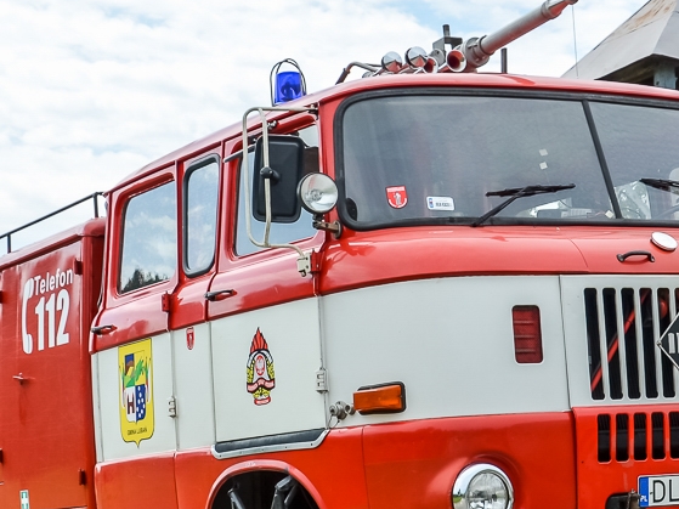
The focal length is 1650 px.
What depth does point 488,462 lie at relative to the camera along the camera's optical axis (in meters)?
6.08

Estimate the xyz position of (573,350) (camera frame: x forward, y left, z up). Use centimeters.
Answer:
(625, -90, -37)

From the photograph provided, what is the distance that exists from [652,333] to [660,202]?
0.85 metres

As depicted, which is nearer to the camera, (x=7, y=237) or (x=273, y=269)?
(x=273, y=269)

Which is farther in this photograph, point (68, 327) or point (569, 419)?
point (68, 327)

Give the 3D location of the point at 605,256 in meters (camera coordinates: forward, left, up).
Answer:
(6.37, -1.04, -0.01)

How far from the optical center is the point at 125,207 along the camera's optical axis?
8.62 meters

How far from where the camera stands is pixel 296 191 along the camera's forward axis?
6743 millimetres

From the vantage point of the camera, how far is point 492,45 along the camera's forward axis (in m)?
8.24

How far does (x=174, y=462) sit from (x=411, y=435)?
1880 millimetres

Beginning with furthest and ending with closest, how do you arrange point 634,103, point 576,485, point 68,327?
point 68,327 → point 634,103 → point 576,485

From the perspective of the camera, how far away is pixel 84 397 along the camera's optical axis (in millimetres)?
8612

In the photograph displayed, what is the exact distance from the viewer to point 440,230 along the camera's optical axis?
648 cm

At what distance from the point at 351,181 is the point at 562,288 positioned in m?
1.02

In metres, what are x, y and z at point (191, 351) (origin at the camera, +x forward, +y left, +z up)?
(7.60, 0.68, -0.45)

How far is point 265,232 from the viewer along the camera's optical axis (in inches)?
266

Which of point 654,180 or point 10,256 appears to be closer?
point 654,180

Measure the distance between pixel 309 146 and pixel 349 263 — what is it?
2.39 ft

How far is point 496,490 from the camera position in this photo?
6042 millimetres

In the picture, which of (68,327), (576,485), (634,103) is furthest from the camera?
(68,327)

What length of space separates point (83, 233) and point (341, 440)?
2977 mm

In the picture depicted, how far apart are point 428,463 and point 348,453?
15.4 inches

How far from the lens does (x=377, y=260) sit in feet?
20.8
